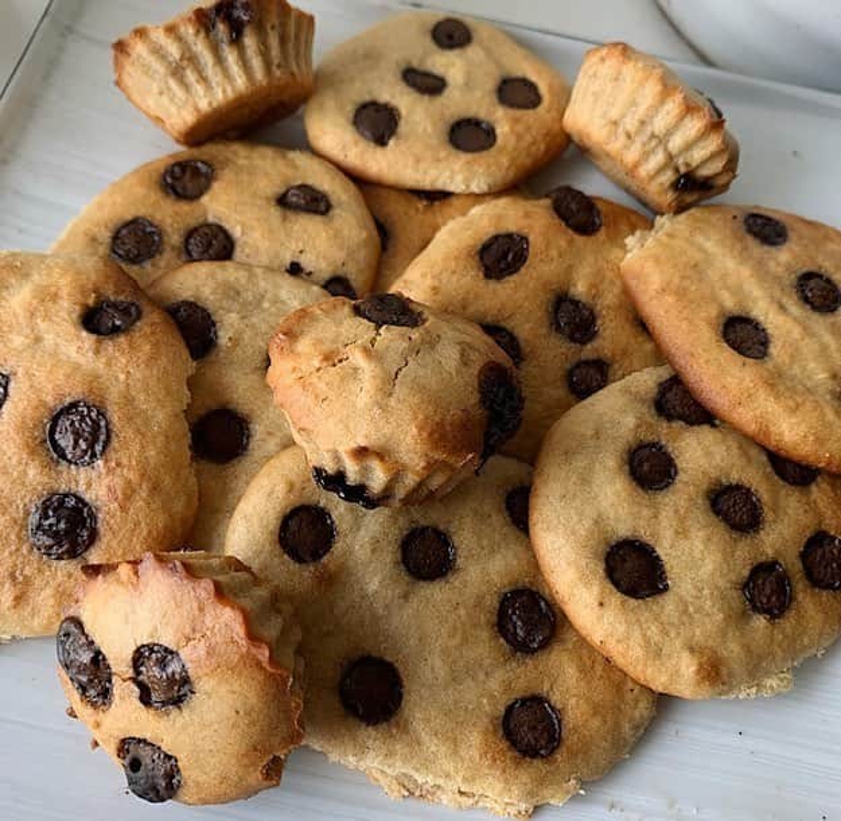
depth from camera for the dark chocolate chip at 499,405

32.6 cm

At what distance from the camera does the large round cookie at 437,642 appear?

33.4 cm

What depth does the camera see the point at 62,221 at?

39.0 cm

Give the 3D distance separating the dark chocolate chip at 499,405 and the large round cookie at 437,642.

5.1 cm

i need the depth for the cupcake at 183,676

30.0 cm

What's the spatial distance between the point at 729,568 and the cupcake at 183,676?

11.6 cm

